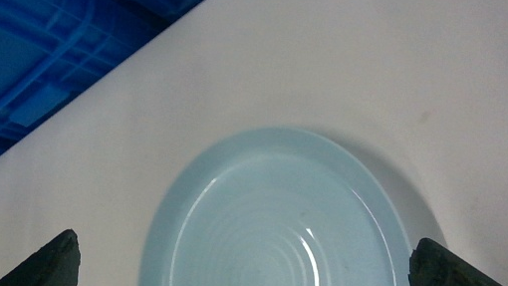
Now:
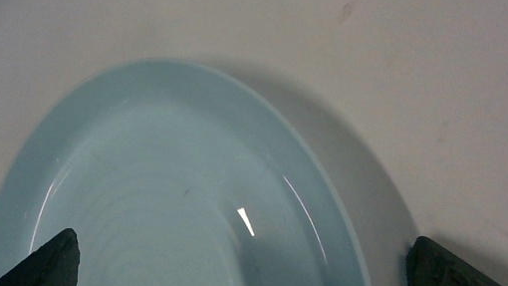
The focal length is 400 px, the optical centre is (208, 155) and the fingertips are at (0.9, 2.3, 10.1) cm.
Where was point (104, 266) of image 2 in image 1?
[237, 253]
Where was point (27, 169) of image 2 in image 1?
[187, 181]
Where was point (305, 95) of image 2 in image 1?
[390, 165]
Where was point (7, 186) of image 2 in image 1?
[172, 189]
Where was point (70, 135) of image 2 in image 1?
[219, 163]
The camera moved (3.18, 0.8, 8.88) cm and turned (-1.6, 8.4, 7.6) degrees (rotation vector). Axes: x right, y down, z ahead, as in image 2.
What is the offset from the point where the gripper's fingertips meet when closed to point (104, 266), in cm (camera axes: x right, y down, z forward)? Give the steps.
Same point in image 1: (237, 253)
Lens distortion: small
With the camera's turn undone = (237, 253) rotated by (1.6, -8.4, -7.6) degrees = (190, 240)
Shift in x = 190 - 104 = 86 px
Pixels from centre = 190 - 208 = -18 px
Depth = (focal length · move right - pixels from centre · move ahead) / shift = (400 · 3.18 - (-18) · 8.88) / 86 = (1272 - (-159.84)) / 86 = 1431.84 / 86 = 16.6 cm
Right of the camera = (x - centre x) · depth / focal length = (104 - 208) · 16.6 / 400 = -4.3 cm
Down from the camera = (y - centre y) · depth / focal length = (266 - 155) · 16.6 / 400 = 4.6 cm
Offset = (right, down, depth) - fingertips = (-4.3, 4.6, 16.6) - (0.9, 2.3, 10.1) = (-5.2, 2.3, 6.5) cm
Would closing now pinch that exact spot? no
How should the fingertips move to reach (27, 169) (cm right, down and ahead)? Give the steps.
Same point in image 1: (187, 181)
Lens distortion: small
With the camera's turn undone = (187, 181) rotated by (1.6, -8.4, -7.6) degrees = (131, 177)
Shift in x = 131 - 27 = 104 px
Pixels from centre = 131 - 208 = -77 px
Depth = (focal length · move right - pixels from centre · move ahead) / shift = (400 · 3.18 - (-77) · 8.88) / 104 = (1272 - (-683.76)) / 104 = 1955.76 / 104 = 18.8 cm
Right of the camera = (x - centre x) · depth / focal length = (27 - 208) · 18.8 / 400 = -8.5 cm
Down from the camera = (y - centre y) · depth / focal length = (169 - 155) · 18.8 / 400 = 0.7 cm
Offset = (right, down, depth) - fingertips = (-8.5, 0.7, 18.8) - (0.9, 2.3, 10.1) = (-9.4, -1.6, 8.7) cm
Would closing now pinch that exact spot? no
